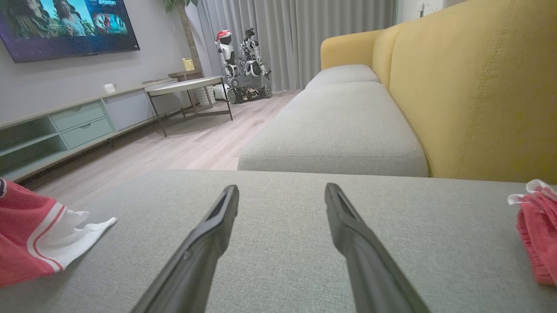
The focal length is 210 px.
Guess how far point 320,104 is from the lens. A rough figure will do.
38in
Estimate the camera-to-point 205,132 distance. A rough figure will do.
85in
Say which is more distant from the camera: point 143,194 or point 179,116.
point 179,116
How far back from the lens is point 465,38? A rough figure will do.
17in
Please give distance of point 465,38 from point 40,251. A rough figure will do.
33in
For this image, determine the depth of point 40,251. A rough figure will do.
11in
